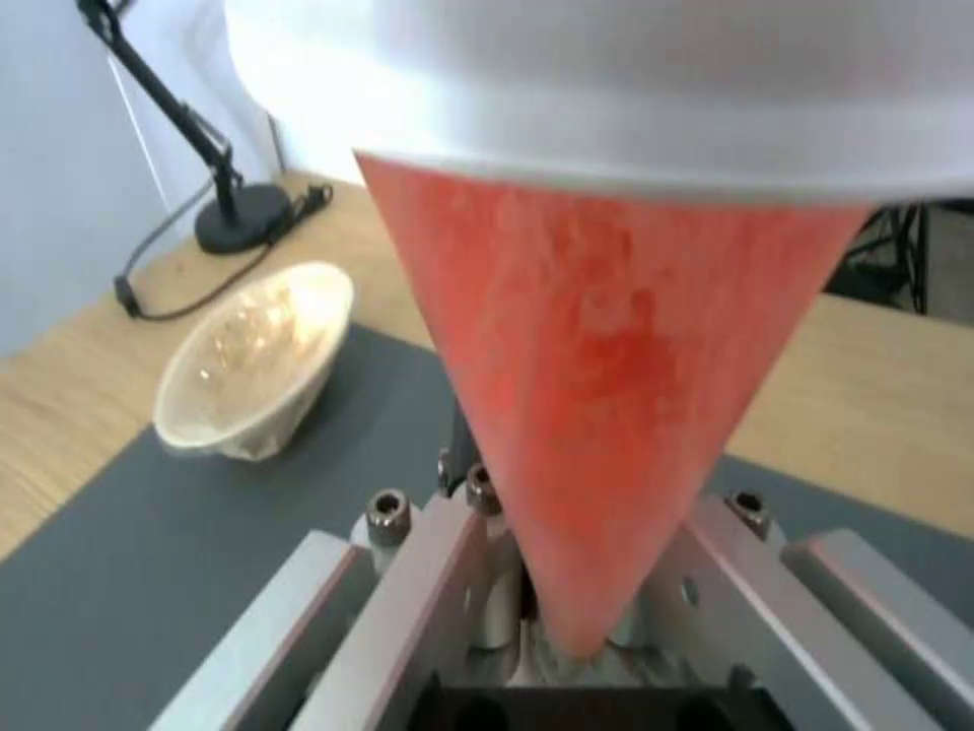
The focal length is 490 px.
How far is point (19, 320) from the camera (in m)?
0.903
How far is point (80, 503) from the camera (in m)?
0.443
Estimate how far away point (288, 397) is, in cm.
41.3
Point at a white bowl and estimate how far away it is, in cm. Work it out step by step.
Pixel: (241, 382)
Edge pixels: (195, 453), (319, 262)
Size in the image = √((319 − 195)² + (453 − 262)²) = 228 px
True size ≈ 21.0 cm
Distance from the camera = focal length × true size ÷ size in the image = 490 × 21.0 ÷ 228 = 45.1 cm
